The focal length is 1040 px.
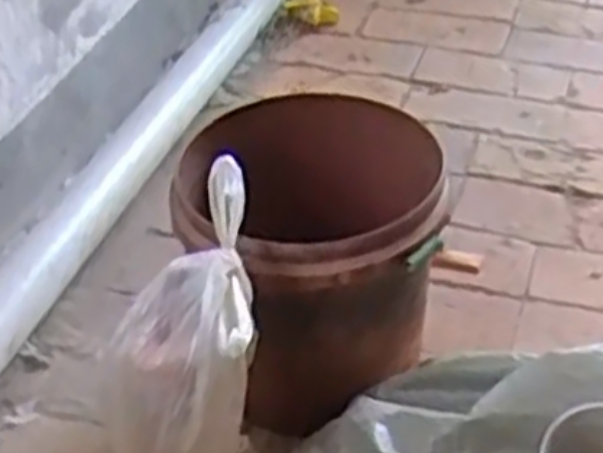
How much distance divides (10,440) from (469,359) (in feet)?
1.505

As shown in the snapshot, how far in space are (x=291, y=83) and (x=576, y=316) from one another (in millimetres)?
553

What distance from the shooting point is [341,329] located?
0.938 meters

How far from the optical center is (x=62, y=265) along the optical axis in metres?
1.148

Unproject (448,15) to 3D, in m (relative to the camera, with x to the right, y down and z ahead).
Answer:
(0.231, -0.331, 1.629)

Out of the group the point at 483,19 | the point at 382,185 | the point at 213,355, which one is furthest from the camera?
the point at 483,19

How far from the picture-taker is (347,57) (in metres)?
1.545

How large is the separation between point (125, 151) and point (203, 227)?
0.399 meters

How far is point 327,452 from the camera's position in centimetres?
91.3

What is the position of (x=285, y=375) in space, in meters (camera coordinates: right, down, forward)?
(-0.015, 0.138, 0.970)

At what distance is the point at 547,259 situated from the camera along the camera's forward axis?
125.0cm

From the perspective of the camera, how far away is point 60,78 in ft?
3.886

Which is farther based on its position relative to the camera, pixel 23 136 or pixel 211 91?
pixel 211 91

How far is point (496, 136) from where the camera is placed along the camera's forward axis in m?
1.436

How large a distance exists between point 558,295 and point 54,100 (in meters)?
0.618

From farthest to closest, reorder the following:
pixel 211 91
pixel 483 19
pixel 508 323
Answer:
1. pixel 483 19
2. pixel 211 91
3. pixel 508 323

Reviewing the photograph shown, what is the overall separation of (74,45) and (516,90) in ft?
2.191

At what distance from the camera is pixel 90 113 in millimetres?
1261

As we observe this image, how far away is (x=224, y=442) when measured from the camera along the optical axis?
34.87 inches

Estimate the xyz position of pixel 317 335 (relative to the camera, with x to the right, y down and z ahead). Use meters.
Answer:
(0.014, 0.097, 0.935)

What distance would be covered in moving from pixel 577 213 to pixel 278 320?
0.555 meters

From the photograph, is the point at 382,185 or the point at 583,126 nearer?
the point at 382,185
